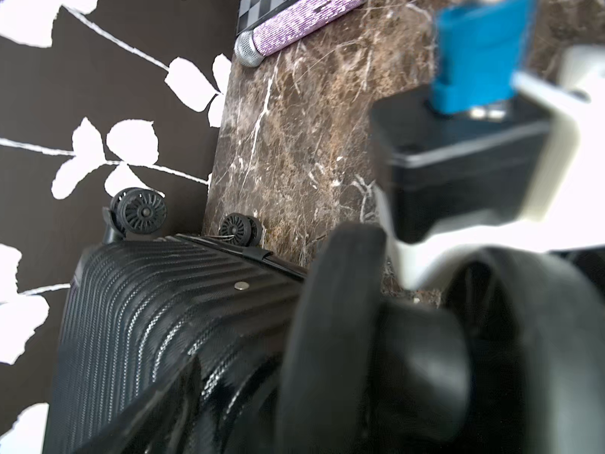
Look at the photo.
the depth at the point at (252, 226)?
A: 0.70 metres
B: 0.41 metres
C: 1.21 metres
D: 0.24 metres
B: 0.41 metres
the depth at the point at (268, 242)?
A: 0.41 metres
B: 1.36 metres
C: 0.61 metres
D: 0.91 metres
A: 0.41 metres
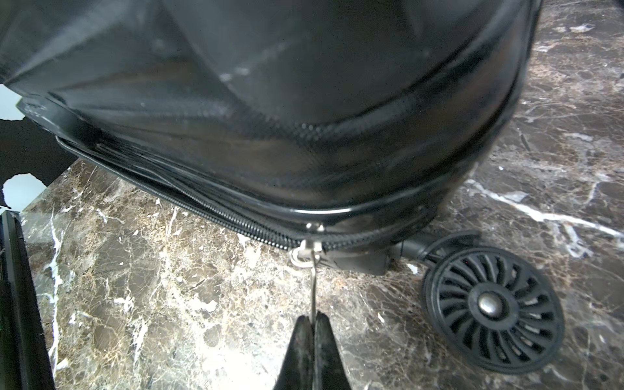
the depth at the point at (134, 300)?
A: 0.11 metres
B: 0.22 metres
B: 0.22 metres
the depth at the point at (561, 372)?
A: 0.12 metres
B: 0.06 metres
A: 0.12 metres
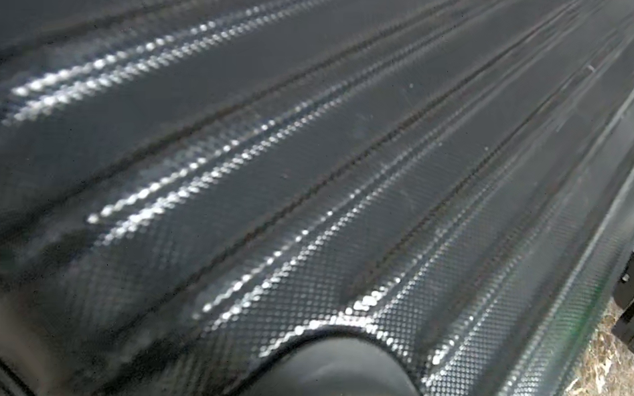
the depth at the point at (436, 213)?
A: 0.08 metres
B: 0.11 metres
B: 0.11 metres
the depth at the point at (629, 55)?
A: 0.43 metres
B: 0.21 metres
B: 0.21 metres
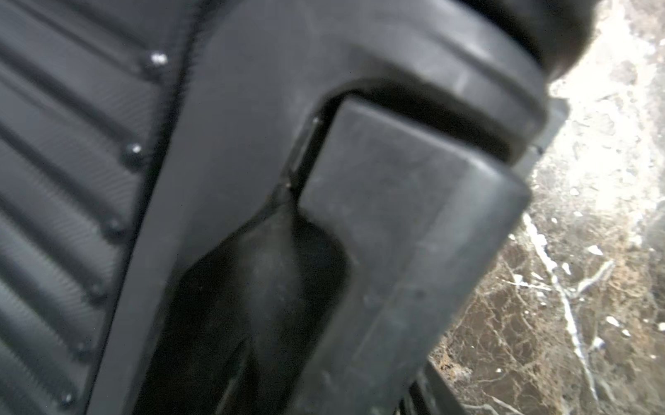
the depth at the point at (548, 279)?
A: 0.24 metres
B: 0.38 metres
A: 0.24 metres
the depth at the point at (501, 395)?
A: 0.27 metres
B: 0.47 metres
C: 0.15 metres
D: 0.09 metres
A: 0.27 metres
